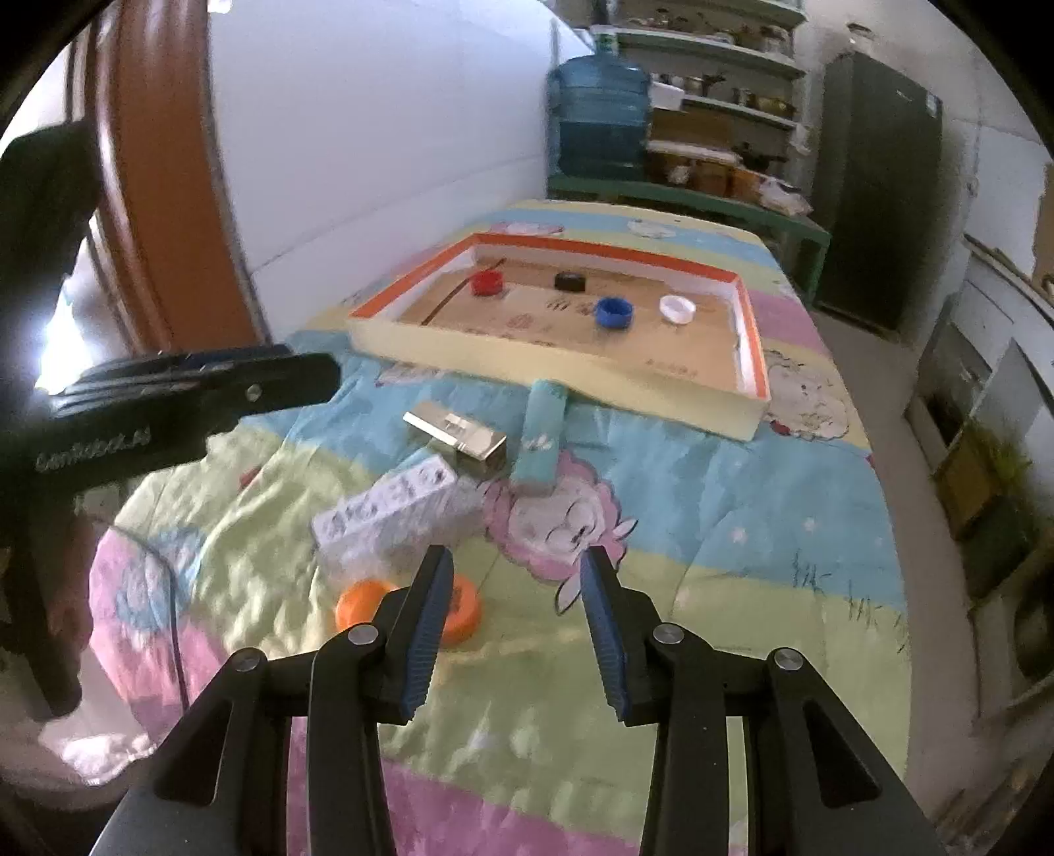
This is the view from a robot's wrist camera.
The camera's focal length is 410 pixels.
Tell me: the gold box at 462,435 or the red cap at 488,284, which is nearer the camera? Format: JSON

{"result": "gold box"}

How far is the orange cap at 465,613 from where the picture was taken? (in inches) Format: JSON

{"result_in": 6}

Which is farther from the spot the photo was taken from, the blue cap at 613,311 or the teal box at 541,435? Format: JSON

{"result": "blue cap"}

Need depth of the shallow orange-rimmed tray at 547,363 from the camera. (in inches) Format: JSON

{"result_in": 9}

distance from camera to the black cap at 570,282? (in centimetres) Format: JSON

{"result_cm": 35}

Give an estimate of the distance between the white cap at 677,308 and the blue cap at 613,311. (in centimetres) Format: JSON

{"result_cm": 6}

